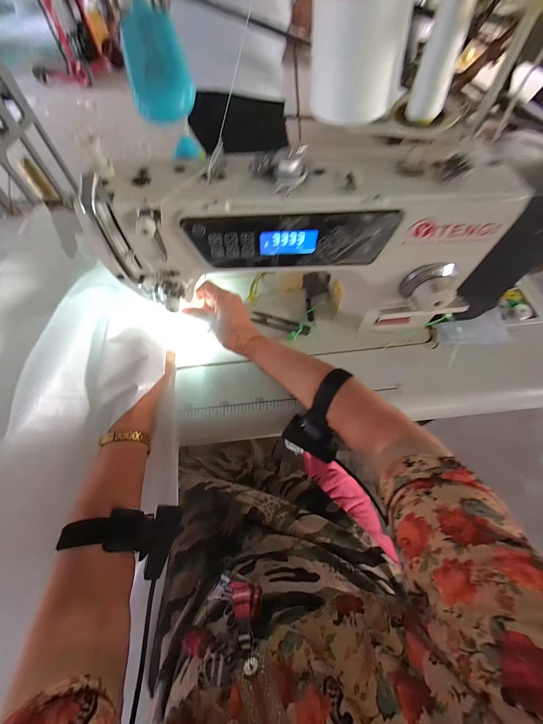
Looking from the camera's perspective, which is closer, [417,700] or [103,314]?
[417,700]

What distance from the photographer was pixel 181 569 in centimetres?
42.9

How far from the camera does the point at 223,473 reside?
645 mm

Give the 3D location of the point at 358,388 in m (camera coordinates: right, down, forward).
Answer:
(0.097, 0.030, 0.301)

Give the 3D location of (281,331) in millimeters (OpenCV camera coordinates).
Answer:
(16, -48, 430)

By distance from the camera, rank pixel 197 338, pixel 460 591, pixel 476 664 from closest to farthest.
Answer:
pixel 476 664 < pixel 460 591 < pixel 197 338

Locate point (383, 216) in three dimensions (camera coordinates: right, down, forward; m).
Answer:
(0.106, -0.137, 0.258)

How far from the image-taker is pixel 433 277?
323mm

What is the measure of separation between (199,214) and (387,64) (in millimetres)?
453

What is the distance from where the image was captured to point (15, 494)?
300 mm

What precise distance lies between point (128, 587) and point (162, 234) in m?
0.345

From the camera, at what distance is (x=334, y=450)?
336 millimetres

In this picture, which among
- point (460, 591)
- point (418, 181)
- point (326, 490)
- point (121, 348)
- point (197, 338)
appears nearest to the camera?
point (460, 591)

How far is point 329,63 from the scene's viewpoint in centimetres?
44.7

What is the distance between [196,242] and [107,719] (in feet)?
1.221

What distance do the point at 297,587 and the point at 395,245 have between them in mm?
414

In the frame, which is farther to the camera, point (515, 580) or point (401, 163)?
point (401, 163)

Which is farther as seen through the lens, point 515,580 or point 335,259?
point 335,259

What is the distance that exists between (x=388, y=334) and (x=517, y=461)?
0.328 metres

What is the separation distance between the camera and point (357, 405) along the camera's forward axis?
0.294 metres

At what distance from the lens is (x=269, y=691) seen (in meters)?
0.214

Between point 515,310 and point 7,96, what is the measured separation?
2031 millimetres

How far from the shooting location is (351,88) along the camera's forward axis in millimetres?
464
